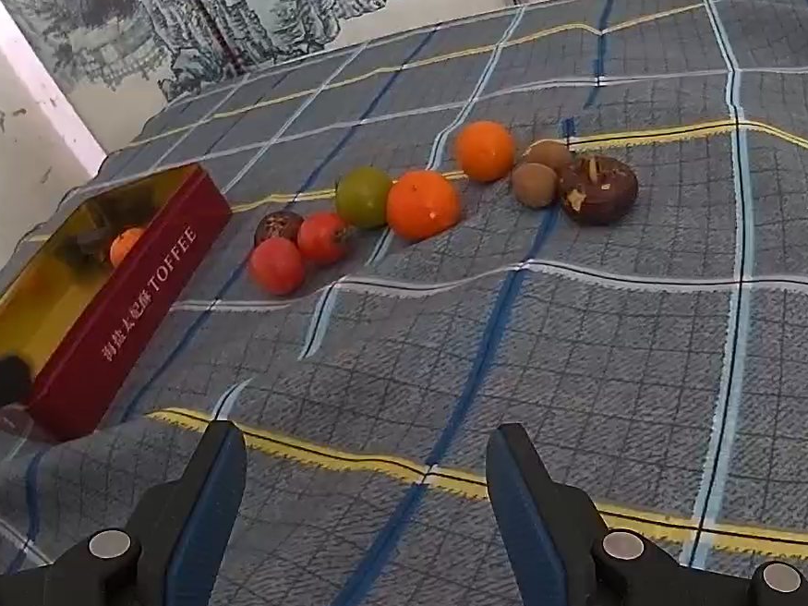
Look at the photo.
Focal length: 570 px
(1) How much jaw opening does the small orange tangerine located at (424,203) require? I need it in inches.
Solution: 1.6 inches
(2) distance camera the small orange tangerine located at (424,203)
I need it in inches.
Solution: 11.7 inches
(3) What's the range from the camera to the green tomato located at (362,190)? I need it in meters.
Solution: 0.330 meters
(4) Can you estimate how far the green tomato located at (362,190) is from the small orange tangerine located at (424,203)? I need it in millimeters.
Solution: 48 millimeters
